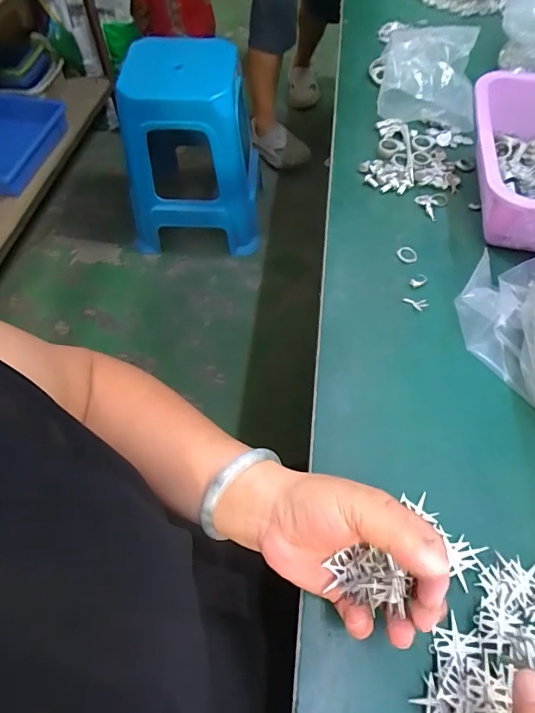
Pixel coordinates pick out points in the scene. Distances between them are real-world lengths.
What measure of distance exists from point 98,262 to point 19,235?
24.0cm

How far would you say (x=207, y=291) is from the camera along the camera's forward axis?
1313 millimetres

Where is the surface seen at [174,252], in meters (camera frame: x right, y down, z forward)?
(-0.301, -0.335, 1.378)

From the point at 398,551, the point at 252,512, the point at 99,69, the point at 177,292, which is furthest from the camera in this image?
the point at 99,69

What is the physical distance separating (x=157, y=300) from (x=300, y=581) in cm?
116.2

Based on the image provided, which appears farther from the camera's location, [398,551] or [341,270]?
[341,270]

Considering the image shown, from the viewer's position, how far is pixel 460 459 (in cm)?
33.2

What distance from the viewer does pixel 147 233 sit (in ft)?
4.400

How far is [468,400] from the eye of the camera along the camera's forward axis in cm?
35.7

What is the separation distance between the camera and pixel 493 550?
0.296m

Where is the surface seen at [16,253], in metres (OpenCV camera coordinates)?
(-0.788, -0.324, 1.349)

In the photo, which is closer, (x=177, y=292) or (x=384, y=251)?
(x=384, y=251)

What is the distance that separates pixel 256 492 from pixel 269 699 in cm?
18.2

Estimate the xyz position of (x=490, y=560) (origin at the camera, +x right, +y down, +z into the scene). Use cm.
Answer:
(15.6, 14.2, 29.3)

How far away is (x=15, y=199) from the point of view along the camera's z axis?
4.159 feet

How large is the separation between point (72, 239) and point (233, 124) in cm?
64.6

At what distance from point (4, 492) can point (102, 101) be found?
171.9cm

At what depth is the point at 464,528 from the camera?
0.304 m

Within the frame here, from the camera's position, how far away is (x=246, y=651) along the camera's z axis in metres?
0.311

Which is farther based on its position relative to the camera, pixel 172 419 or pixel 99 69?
pixel 99 69

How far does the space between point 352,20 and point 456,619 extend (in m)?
0.834

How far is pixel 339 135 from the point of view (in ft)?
1.755

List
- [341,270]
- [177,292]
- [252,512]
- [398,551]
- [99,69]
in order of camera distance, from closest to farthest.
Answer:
1. [398,551]
2. [252,512]
3. [341,270]
4. [177,292]
5. [99,69]
